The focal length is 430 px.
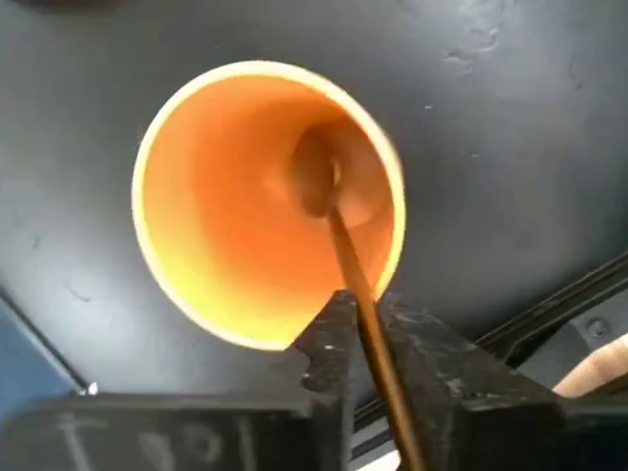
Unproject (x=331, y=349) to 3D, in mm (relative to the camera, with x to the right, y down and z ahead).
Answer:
(3, 20, 72)

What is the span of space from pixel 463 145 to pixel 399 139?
31 mm

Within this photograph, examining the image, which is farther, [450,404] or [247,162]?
[247,162]

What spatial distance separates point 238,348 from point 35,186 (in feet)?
0.567

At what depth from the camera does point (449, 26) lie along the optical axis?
19.3 cm

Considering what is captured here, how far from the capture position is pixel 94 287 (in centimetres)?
28.5

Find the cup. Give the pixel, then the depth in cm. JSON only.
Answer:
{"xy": [267, 203], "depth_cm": 16.6}

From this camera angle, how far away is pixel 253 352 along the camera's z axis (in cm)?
25.6

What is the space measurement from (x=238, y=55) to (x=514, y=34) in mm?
136

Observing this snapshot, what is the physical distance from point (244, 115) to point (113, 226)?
172mm

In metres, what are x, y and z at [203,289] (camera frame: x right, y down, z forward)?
(-0.034, 0.017, 0.133)

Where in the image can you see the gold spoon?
[339,236]

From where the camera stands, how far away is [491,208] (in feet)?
0.656

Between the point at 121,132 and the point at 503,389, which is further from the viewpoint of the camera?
the point at 121,132

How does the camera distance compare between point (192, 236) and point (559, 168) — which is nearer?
point (192, 236)

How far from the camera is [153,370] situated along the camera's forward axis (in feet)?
0.923

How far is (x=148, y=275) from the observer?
0.269 metres

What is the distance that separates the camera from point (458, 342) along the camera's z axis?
0.075m

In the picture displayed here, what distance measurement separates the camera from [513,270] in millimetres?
201
